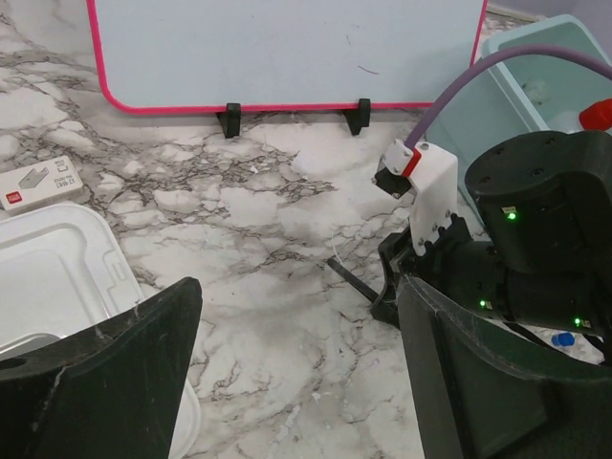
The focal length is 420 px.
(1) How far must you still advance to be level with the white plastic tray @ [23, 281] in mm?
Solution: Around 84mm to go.
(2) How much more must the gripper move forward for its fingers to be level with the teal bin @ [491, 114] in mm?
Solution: Approx. 289mm.
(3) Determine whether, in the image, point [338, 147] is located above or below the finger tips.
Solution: Point [338, 147] appears above the finger tips in the image.
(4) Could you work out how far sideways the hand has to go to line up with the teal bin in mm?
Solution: About 186mm to the right, I think.
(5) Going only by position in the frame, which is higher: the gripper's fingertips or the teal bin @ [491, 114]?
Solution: In the frame, the teal bin @ [491, 114] appears higher than the gripper's fingertips.
